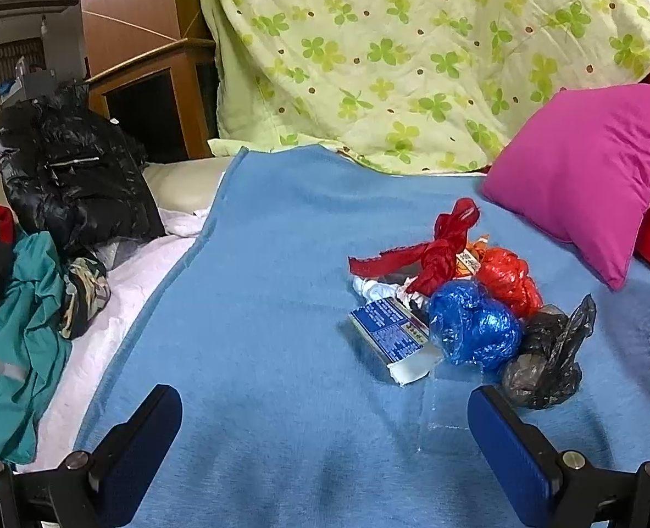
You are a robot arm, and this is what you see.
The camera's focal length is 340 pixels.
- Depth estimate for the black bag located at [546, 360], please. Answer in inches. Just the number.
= 8.6
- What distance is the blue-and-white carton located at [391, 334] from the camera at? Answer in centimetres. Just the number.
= 29.5
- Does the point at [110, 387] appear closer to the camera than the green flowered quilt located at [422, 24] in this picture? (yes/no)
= Yes.
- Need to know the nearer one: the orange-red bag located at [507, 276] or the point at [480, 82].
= orange-red bag located at [507, 276]
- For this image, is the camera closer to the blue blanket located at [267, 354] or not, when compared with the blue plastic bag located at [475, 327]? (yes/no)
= No.
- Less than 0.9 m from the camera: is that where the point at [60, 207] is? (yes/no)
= Yes.
